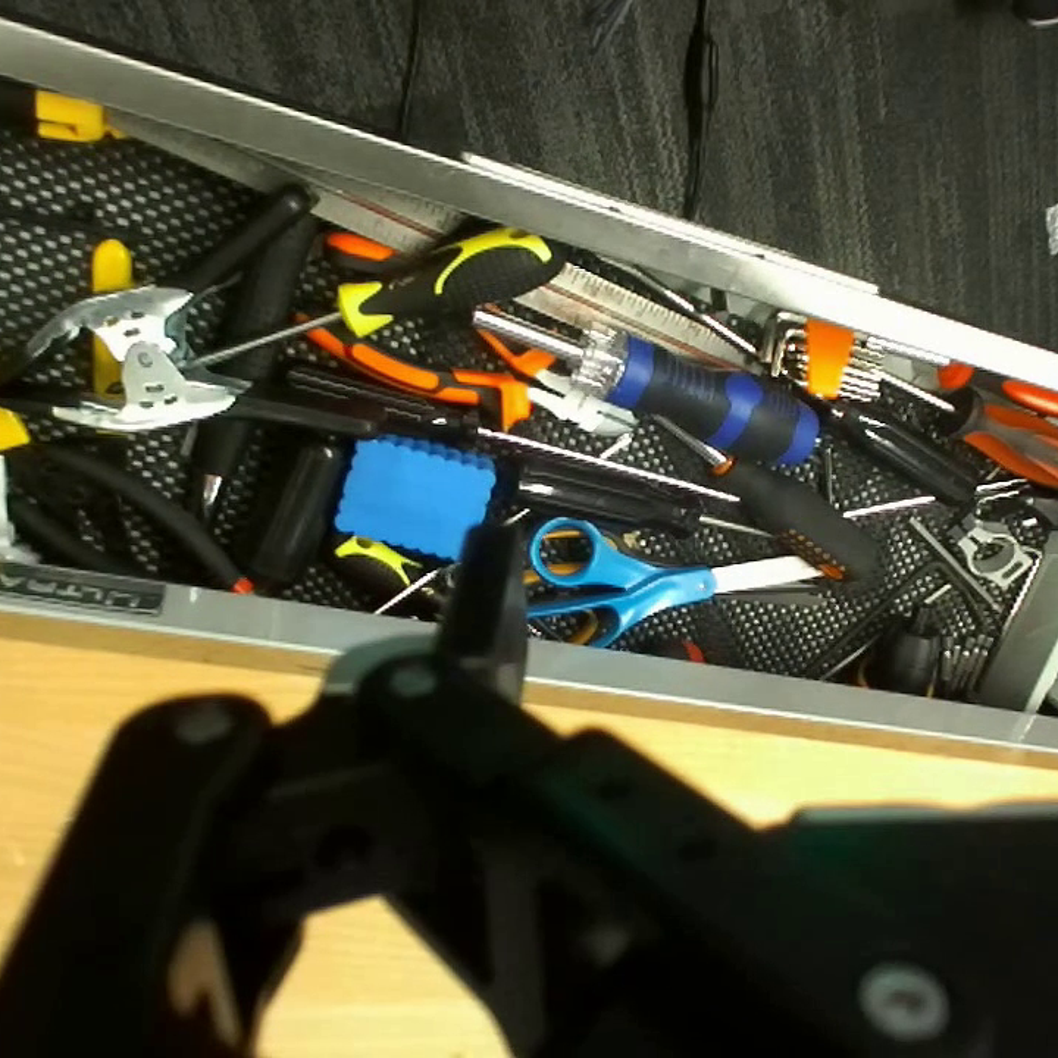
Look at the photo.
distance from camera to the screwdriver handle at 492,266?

I'd estimate 40.4 centimeters.

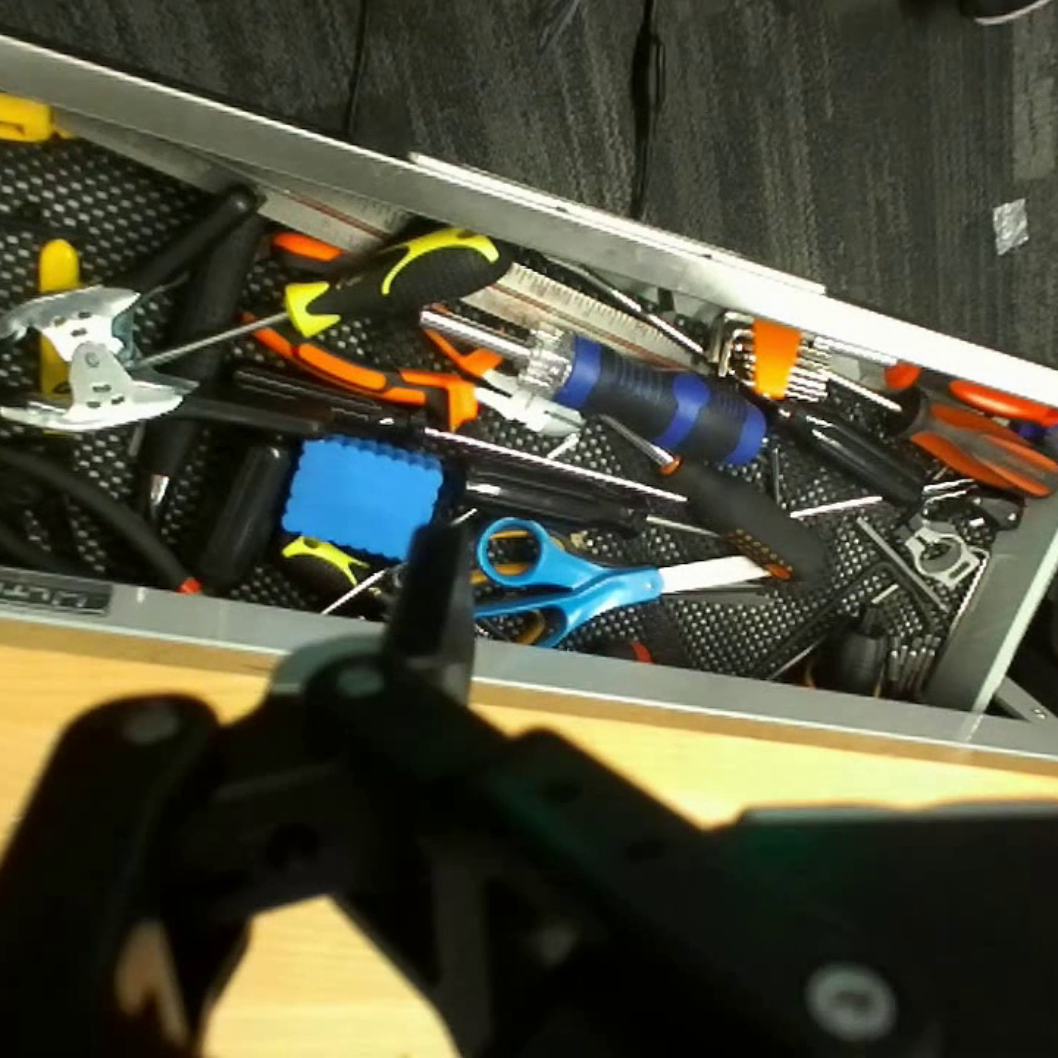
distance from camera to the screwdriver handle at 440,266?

I'd estimate 40.4 centimeters.

